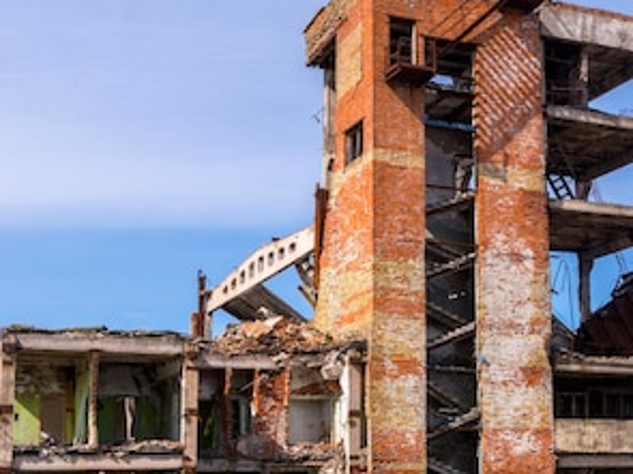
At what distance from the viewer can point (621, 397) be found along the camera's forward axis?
108 ft

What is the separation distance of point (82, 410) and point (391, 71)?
1215 cm

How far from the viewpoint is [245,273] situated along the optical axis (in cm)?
3704

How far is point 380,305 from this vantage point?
28.4 m

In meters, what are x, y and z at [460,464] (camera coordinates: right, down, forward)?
(3.66, 5.78, 29.92)

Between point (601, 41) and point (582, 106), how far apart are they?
1858 millimetres

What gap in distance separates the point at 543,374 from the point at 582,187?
8116 millimetres

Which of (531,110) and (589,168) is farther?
(589,168)

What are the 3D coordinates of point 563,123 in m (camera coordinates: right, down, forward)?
(6.62, -3.05, 31.69)

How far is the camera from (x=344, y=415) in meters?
28.0

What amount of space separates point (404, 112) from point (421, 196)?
6.98 ft

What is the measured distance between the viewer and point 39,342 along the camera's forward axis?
88.9 feet

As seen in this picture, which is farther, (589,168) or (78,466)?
(589,168)

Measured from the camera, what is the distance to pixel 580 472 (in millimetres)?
30682

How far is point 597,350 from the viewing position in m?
35.0

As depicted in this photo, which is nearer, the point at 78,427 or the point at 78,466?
the point at 78,466

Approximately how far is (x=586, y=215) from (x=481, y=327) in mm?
5050

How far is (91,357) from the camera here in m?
27.8

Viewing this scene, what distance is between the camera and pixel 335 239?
101ft

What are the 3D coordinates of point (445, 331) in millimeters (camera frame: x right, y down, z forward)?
(3307, 2424, 30295)

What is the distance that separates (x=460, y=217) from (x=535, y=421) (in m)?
5.74
